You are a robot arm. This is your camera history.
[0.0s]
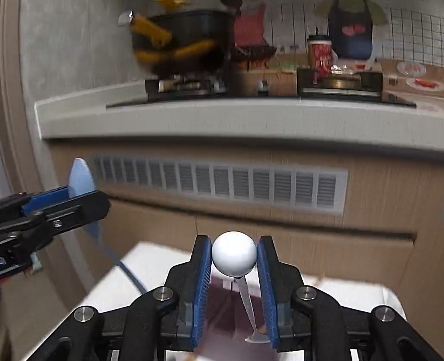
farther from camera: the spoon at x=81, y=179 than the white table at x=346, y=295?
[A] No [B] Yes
A
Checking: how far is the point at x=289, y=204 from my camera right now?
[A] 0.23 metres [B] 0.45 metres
B
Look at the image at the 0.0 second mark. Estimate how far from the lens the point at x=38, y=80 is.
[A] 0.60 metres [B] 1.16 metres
A
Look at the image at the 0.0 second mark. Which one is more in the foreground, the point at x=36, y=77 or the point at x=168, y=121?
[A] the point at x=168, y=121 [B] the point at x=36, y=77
A
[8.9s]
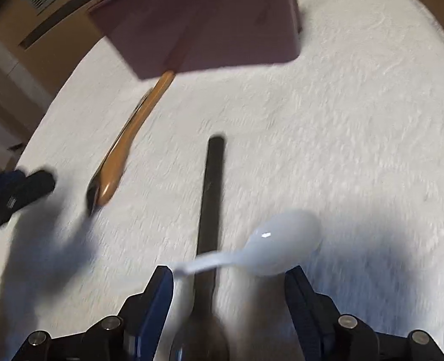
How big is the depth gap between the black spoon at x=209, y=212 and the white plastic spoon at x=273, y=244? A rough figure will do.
0.02 metres
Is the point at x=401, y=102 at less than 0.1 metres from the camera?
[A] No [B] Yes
A
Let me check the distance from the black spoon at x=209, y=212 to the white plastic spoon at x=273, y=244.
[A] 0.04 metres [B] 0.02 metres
A
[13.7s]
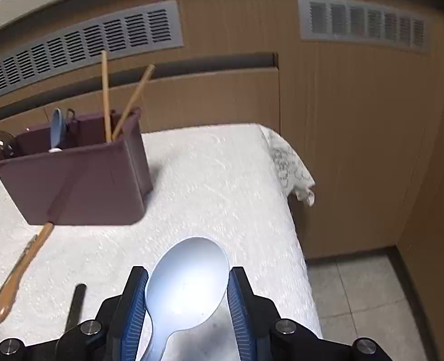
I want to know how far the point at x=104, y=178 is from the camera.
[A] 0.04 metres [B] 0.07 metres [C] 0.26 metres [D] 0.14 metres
C
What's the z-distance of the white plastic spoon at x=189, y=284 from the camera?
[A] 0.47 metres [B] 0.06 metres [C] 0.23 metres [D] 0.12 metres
D
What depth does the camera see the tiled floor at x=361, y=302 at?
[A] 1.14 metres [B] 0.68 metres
B
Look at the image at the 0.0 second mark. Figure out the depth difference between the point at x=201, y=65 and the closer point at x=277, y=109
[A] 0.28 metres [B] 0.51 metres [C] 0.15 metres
A
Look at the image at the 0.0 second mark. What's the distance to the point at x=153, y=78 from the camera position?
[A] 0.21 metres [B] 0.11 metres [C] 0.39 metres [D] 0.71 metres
D
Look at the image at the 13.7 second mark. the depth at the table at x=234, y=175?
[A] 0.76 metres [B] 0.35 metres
B
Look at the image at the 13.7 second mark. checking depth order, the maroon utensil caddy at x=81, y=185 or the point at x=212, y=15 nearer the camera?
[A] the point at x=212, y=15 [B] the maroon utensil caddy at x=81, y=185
B
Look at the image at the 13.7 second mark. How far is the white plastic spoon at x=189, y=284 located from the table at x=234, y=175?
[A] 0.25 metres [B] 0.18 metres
A
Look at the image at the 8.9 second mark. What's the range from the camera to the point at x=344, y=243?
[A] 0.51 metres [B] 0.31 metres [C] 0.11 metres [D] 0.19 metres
C
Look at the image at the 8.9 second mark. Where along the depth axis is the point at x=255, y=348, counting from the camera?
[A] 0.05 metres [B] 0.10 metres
B
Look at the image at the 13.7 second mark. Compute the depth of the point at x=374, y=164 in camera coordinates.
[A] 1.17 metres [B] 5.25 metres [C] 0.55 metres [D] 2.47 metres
C
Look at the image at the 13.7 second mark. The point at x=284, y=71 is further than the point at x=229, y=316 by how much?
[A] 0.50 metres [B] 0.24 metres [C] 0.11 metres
B
